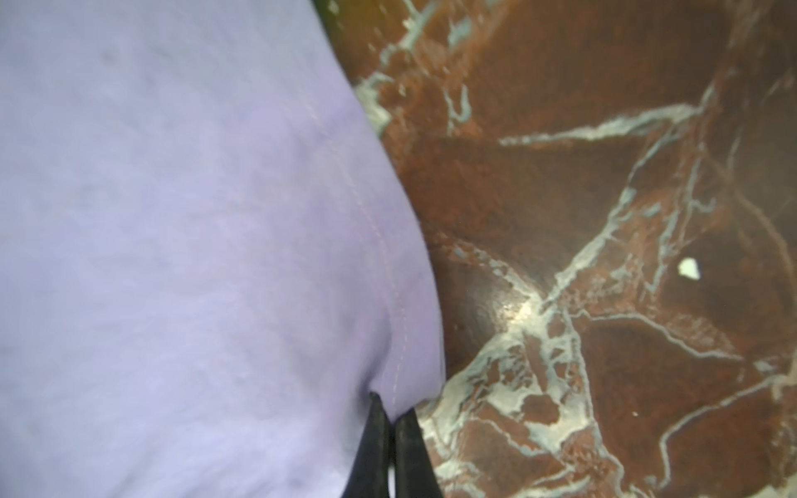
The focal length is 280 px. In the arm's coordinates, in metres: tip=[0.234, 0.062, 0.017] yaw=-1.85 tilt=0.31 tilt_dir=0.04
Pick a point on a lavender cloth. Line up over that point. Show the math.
Lavender cloth: at (217, 284)
Where the gripper would land: (389, 390)
Gap right in the picture ~ -0.058 m
Gap up in the picture ~ 0.039 m
Picture right, in the arm's axes = (cos(yaw), sin(yaw)) = (cos(-1.85), sin(-1.85)) = (-0.276, -0.961)
Picture up, in the arm's axes = (-sin(yaw), cos(yaw)) = (0.961, -0.276)
Move = gap right * picture right + gap up * picture up = -0.058 * (-0.276, -0.961) + 0.039 * (0.961, -0.276) = (0.053, 0.045) m
Goal = tip + move = (0.234, 0.062) + (0.053, 0.045) = (0.287, 0.107) m
Distance to move = sqrt(0.053**2 + 0.045**2) = 0.070 m
Lined up already (within 0.02 m)? 0.070 >= 0.02, so no
